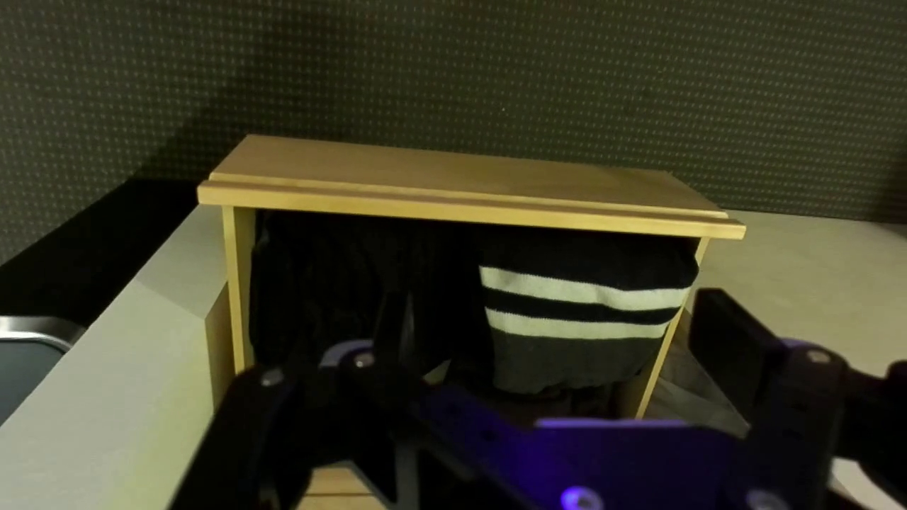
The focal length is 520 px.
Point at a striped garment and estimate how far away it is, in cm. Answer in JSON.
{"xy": [582, 311], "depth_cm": 63.9}
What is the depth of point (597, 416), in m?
0.833
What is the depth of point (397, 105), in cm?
123.9
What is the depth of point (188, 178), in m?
1.258
